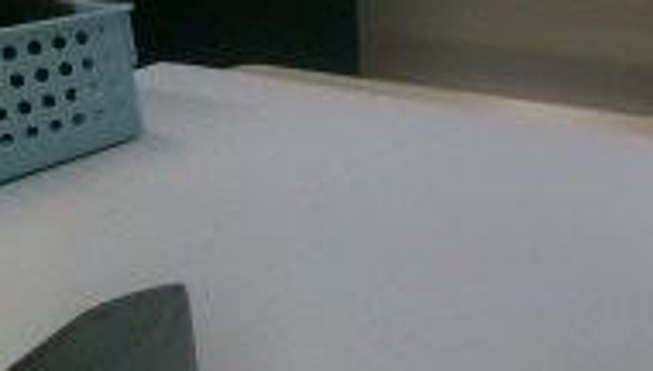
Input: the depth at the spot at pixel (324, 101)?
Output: 578 millimetres, roughly.
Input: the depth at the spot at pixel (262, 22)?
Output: 1356 millimetres, roughly.
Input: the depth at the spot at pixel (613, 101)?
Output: 1526 millimetres, roughly.
